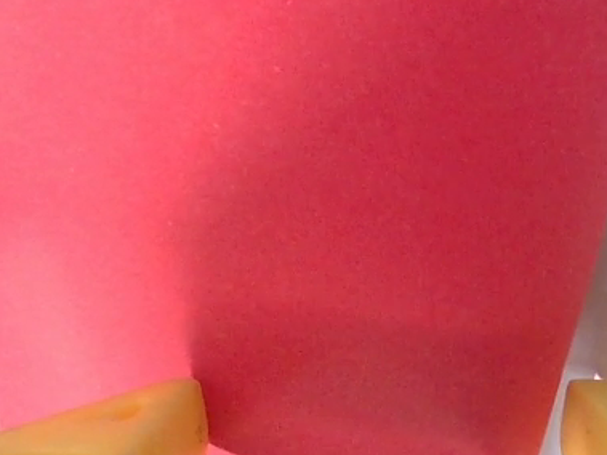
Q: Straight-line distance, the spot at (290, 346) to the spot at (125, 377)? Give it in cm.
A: 3.4
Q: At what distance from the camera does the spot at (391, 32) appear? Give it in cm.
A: 7.1
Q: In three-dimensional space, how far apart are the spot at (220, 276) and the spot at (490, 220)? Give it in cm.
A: 4.1
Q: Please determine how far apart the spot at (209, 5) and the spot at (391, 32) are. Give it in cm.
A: 2.3
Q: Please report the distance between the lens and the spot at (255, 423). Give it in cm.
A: 10.7
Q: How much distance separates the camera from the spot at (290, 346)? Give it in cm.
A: 9.8
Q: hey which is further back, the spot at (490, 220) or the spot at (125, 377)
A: spot at (125, 377)
